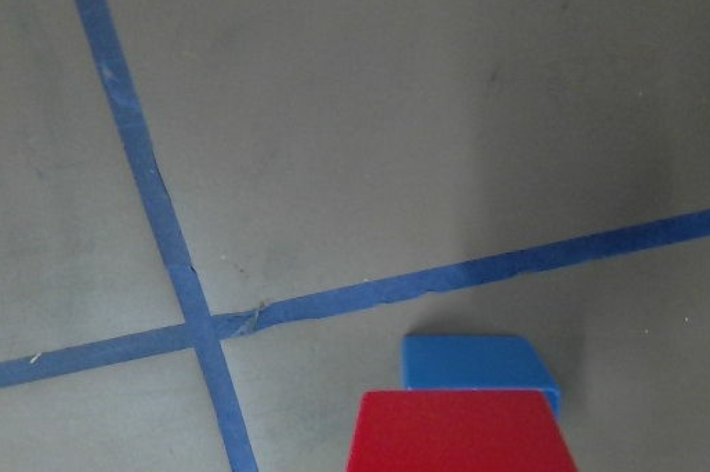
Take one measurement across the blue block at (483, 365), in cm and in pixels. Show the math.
Physical size ≈ 5.4 cm
Edge pixels: (402, 352), (553, 378)
Size in pixels = √((553 − 402)² + (378 − 352)²) = 153 px
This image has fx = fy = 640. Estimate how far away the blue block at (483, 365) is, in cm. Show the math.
Distance from the camera = focal length × physical size ÷ size in pixels = 640 × 5.4 ÷ 153 = 22.6 cm
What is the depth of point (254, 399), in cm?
25.2
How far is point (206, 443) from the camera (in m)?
0.257
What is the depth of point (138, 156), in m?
0.223
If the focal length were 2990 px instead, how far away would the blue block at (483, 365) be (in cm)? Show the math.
Distance from the camera = focal length × physical size ÷ size in pixels = 2990 × 5.4 ÷ 153 = 105.5 cm
